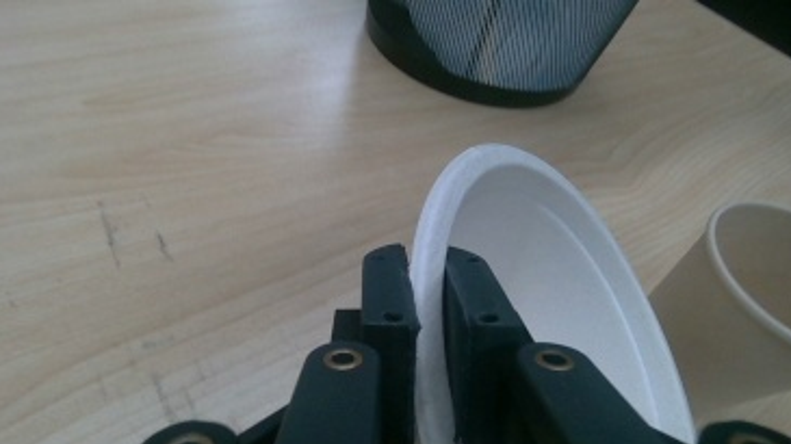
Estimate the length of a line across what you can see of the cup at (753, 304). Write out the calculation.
Physical size: about 7.1 cm
Endpoints: (722, 208), (781, 391)
Size in pixels = sqrt((781 - 722)^2 + (391 - 208)^2) = 192 px
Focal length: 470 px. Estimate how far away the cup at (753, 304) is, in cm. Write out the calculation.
Distance from the camera = focal length * physical size / size in pixels = 470 * 7.1 / 192 = 17.4 cm
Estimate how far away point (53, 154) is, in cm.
24.8
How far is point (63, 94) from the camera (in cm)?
27.5
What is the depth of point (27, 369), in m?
0.183
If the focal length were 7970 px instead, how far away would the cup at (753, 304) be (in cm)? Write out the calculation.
Distance from the camera = focal length * physical size / size in pixels = 7970 * 7.1 / 192 = 294.7 cm
